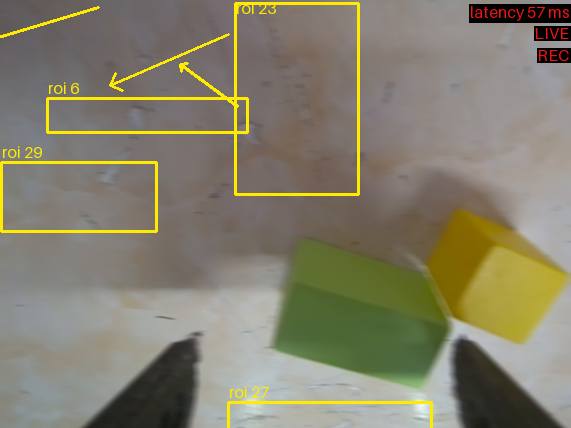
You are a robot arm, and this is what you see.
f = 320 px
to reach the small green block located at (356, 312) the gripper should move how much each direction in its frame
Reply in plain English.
About 1.1cm right, 1.4cm up and 0.4cm forward.
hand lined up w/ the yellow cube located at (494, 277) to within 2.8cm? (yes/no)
no
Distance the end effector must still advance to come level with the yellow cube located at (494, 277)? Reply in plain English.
I'd say 0.6cm.
